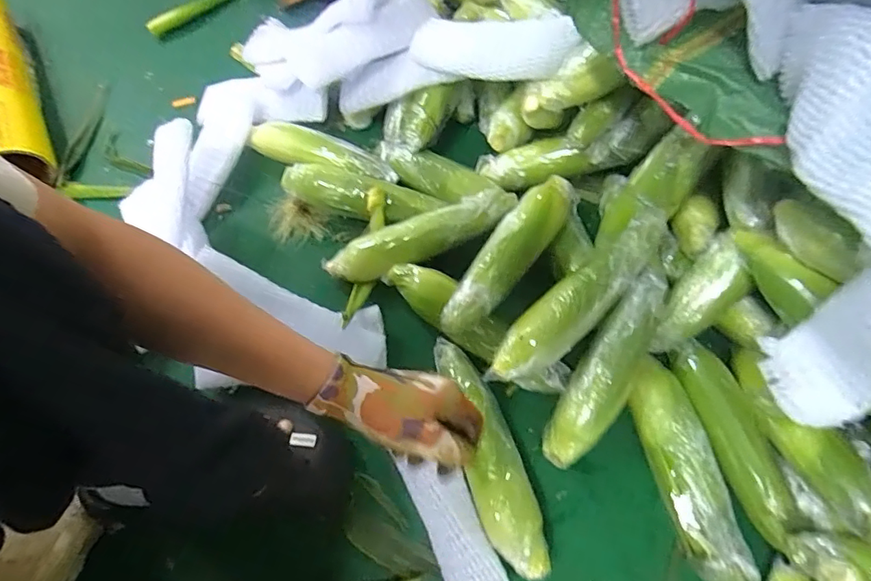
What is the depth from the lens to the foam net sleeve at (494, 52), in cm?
62.4
